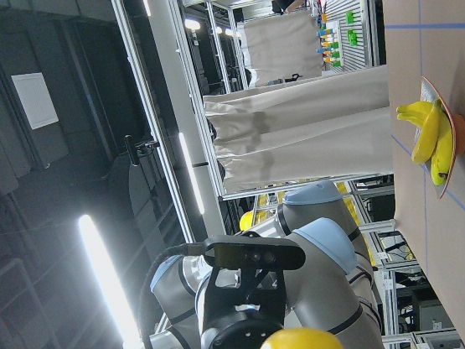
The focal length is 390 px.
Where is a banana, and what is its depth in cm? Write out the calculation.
Position in the image: (425, 146)
Opposite edges: (418, 163), (441, 103)
Size in pixels = sqrt((441 - 418)**2 + (163 - 103)**2) = 64 px
Actual size ~ 14.5 cm
Depth = focal length * actual size / size in pixels = 390 * 14.5 / 64 = 88.4 cm
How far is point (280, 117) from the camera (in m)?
2.021
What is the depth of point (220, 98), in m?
2.060
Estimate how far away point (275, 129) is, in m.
2.070
